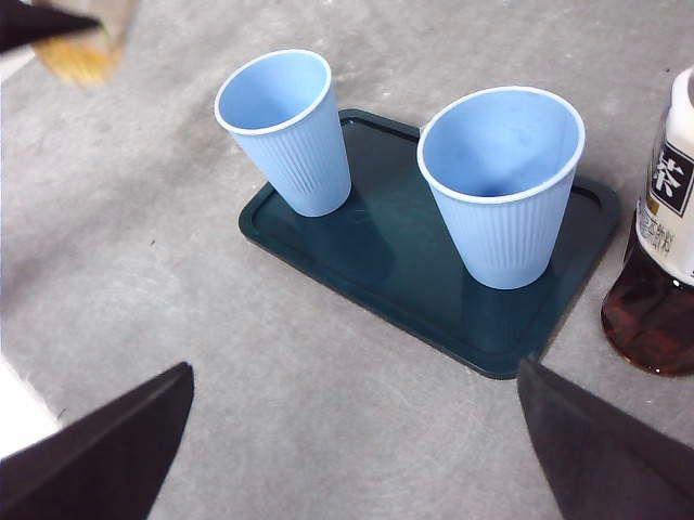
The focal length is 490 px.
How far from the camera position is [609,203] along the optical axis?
33.7 cm

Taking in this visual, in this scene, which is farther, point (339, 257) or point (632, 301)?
point (339, 257)

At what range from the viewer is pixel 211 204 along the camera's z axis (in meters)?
0.46

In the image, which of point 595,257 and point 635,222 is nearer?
point 635,222

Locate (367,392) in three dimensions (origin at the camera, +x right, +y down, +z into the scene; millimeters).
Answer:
(7, 87, 317)

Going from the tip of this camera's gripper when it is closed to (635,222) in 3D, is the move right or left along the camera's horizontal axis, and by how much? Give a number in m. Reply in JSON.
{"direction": "right", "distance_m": 0.123}

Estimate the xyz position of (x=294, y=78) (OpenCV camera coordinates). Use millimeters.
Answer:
(-45, -134, 364)

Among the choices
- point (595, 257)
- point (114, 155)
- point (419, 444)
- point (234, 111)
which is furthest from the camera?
point (114, 155)

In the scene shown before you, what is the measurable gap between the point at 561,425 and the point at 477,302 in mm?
230

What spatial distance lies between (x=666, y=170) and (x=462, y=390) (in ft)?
0.58

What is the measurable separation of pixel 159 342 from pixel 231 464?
0.397 feet

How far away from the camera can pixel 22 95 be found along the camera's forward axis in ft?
2.28

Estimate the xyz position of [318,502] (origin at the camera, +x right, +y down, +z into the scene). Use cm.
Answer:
(-2.2, 14.4, 28.9)

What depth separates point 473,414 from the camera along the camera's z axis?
29.2 cm

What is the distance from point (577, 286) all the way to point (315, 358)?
179mm

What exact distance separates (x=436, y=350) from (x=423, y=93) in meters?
0.26

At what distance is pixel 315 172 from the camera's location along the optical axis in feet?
1.17

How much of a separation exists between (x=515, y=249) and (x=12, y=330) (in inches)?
17.03

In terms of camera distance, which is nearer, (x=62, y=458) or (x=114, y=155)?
(x=62, y=458)

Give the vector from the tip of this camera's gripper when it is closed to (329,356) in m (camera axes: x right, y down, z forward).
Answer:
(-0.019, 0.039, 0.215)

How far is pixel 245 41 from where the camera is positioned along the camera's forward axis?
606 mm

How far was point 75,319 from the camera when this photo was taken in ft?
1.39

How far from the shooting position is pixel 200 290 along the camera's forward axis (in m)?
0.40

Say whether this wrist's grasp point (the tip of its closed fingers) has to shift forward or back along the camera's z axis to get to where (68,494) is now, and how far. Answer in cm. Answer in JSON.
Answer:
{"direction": "back", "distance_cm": 4.6}

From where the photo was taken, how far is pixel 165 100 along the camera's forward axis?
581mm

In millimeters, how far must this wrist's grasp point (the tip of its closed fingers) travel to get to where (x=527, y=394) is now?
40

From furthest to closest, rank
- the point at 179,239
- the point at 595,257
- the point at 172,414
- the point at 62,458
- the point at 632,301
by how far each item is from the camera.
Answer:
the point at 179,239 → the point at 595,257 → the point at 632,301 → the point at 172,414 → the point at 62,458
